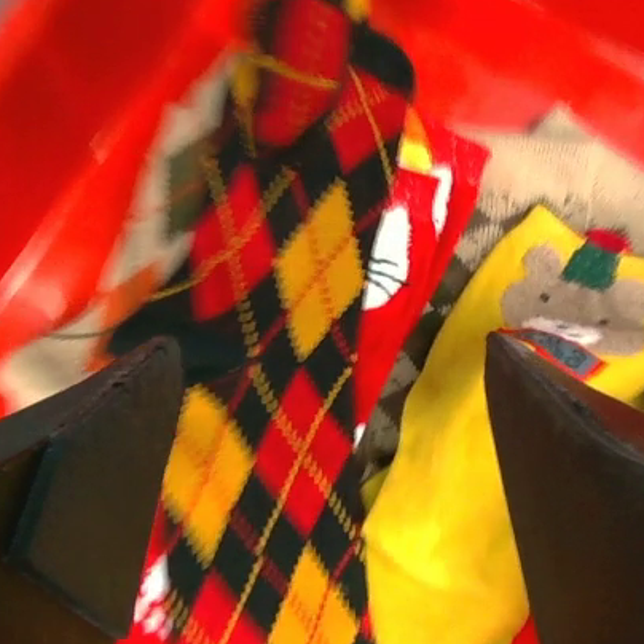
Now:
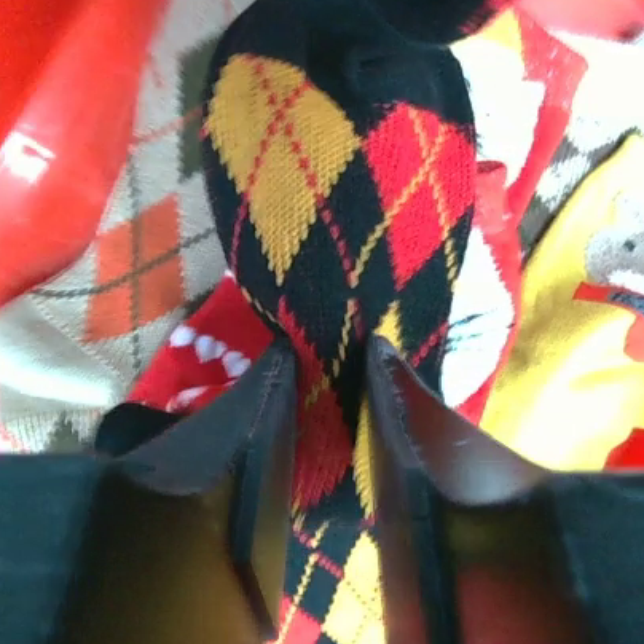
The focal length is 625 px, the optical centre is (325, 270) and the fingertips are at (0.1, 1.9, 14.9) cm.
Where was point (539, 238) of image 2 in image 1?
[460, 292]
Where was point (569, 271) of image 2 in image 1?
[486, 319]
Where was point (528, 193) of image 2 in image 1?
[446, 257]
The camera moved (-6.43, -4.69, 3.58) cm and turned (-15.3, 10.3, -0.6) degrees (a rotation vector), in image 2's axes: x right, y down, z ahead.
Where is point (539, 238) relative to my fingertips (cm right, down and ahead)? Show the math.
Same point in image 1: (460, 292)
Lens distortion: small
Corrected for the turn = (460, 292) rotated by (15.3, -10.3, 0.6) degrees = (348, 124)
Disparity in x = 348 - 539 = -191 px
Pixels from centre = 348 - 325 = 23 px
Depth = (focal length * move right - pixels from centre * move ahead) / disparity = (625 * (-6.43) - 23 * 3.58) / (-191) = (-4018.75 - 82.34) / (-191) = -4101.09 / (-191) = 21.5 cm
Right of the camera = (x - centre x) * depth / focal length = (539 - 325) * 21.5 / 625 = 7.4 cm
Down from the camera = (y - centre y) * depth / focal length = (238 - 270) * 21.5 / 625 = -1.1 cm
Offset = (right, down, depth) - fingertips = (7.4, -1.1, 21.5) - (0.1, 1.9, 14.9) = (7.3, -3.0, 6.6) cm
Between the fingers? no
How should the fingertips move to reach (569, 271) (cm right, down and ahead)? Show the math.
Same point in image 1: (486, 319)
Lens distortion: small
Corrected for the turn = (486, 319) rotated by (15.3, -10.3, 0.6) degrees = (371, 152)
Disparity in x = 371 - 569 = -198 px
Pixels from centre = 371 - 325 = 46 px
Depth = (focal length * move right - pixels from centre * move ahead) / disparity = (625 * (-6.43) - 46 * 3.58) / (-198) = (-4018.75 - 164.68) / (-198) = -4183.43 / (-198) = 21.1 cm
Right of the camera = (x - centre x) * depth / focal length = (569 - 325) * 21.1 / 625 = 8.2 cm
Down from the camera = (y - centre y) * depth / focal length = (271 - 270) * 21.1 / 625 = 0.0 cm
Offset = (right, down, depth) - fingertips = (8.2, 0.0, 21.1) - (0.1, 1.9, 14.9) = (8.1, -1.9, 6.2) cm
Between the fingers? no
